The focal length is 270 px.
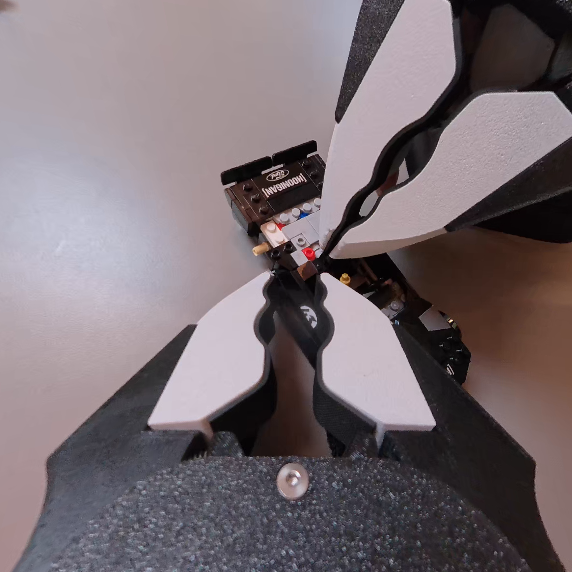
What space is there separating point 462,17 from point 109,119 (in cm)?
19.1

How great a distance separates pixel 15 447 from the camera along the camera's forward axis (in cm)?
11.1

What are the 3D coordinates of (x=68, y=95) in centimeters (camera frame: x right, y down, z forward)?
(-13.4, -11.7, 17.8)

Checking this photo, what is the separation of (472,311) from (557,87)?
14.3cm

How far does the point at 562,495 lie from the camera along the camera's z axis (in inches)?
5.73

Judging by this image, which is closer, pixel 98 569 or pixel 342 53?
pixel 98 569

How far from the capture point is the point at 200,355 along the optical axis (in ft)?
0.27

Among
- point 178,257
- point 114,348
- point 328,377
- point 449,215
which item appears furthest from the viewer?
point 178,257

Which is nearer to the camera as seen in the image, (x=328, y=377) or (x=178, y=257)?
(x=328, y=377)

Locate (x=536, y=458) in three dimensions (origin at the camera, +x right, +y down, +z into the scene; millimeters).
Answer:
(154, 107, 151)

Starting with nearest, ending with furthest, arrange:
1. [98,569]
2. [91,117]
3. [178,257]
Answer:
[98,569] < [178,257] < [91,117]

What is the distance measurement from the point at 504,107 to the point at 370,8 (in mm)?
52

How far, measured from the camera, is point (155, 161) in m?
0.17

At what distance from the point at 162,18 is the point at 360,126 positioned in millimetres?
224

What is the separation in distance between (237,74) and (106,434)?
251 millimetres

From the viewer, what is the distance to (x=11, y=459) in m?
0.11

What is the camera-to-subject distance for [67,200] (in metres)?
0.15

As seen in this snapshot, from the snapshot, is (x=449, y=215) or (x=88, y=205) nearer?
(x=449, y=215)

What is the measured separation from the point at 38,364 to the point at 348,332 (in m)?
0.14

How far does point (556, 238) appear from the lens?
8.60 inches

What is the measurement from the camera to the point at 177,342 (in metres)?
0.09

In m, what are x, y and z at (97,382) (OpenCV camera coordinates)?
(-0.086, 0.045, 0.124)

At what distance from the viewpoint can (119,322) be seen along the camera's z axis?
0.445ft
